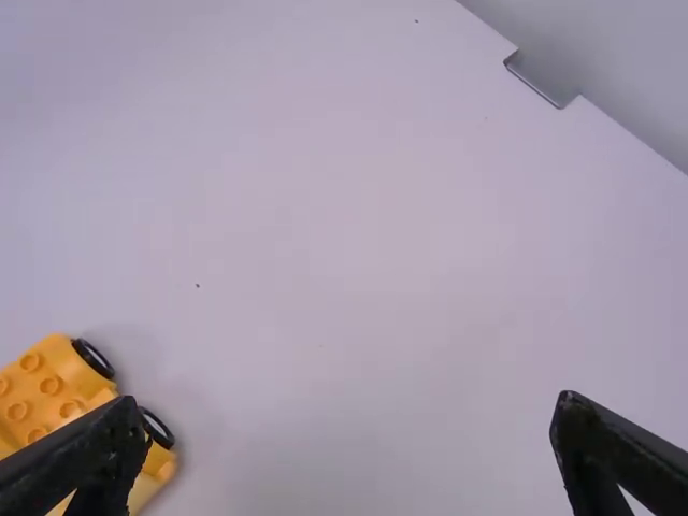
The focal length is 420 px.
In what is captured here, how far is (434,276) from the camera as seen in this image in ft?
0.880

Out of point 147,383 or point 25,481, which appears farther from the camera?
point 147,383

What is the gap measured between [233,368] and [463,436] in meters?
0.133

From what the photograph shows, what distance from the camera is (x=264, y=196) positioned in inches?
10.88

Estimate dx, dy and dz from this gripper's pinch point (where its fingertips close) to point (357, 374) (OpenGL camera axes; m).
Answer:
(0.006, -0.028, -0.144)

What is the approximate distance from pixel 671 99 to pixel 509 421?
290 millimetres

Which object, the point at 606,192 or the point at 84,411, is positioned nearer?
the point at 84,411

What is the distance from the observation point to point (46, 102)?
28.5 centimetres

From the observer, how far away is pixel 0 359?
0.220m

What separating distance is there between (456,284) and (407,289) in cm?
3.2

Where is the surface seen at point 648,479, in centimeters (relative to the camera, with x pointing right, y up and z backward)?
(4.8, -3.4, -6.5)

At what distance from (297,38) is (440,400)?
11.47 inches

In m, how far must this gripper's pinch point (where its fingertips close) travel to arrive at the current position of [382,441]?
0.146

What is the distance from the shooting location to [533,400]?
0.245 m

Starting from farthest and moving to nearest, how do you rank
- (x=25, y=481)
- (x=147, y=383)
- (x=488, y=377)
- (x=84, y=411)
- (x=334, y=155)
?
(x=334, y=155), (x=488, y=377), (x=147, y=383), (x=84, y=411), (x=25, y=481)

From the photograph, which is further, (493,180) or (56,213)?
(493,180)

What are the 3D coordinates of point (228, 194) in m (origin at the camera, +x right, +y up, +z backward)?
(-0.076, 0.045, -0.274)

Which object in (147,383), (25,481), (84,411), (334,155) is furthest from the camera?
(334,155)

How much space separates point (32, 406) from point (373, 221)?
0.207 m

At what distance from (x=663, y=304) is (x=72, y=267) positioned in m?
0.377

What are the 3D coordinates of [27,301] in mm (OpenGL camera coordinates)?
(-177, -21, -233)

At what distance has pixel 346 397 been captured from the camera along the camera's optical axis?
233 millimetres

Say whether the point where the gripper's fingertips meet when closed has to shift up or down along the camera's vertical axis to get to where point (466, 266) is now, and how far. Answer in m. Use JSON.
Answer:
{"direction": "up", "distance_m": 0.033}

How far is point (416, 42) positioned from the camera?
0.352 m

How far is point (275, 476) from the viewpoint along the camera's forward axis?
0.702 ft

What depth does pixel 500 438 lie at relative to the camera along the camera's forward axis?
0.234 meters

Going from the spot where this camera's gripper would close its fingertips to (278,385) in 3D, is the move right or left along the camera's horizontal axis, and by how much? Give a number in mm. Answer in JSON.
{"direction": "left", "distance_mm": 37}
